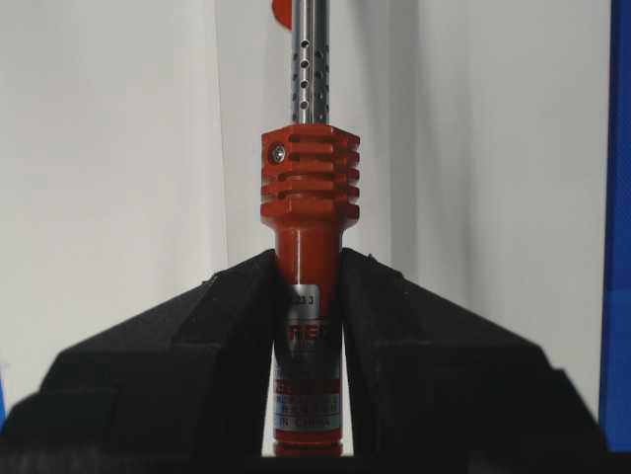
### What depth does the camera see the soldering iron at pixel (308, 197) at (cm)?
roughly 14.9 centimetres

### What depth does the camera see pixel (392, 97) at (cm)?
roughly 23.6 centimetres

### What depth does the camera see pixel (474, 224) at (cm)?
roughly 24.6 centimetres

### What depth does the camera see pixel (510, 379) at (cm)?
roughly 7.4 centimetres

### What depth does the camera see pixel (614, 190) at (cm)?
roughly 25.4 centimetres

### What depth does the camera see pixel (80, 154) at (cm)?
roughly 22.8 centimetres

